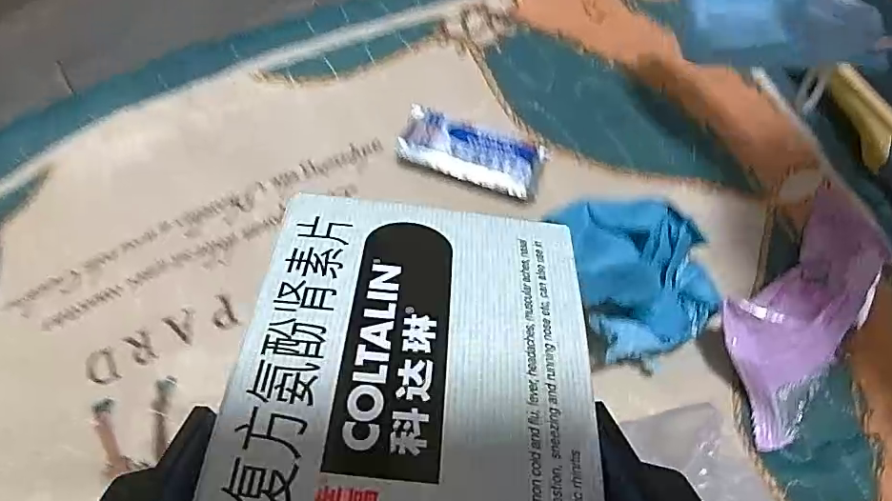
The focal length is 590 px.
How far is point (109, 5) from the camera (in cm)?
63.0
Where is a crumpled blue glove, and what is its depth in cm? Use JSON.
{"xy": [645, 268], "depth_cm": 15.9}
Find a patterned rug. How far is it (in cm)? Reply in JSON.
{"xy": [214, 180], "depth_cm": 22.8}
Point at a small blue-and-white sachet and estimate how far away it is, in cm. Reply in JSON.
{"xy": [470, 149], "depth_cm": 22.7}
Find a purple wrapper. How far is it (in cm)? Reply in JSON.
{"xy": [798, 314], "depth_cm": 17.6}
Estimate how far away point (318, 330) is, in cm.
11.4
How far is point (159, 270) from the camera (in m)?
0.211
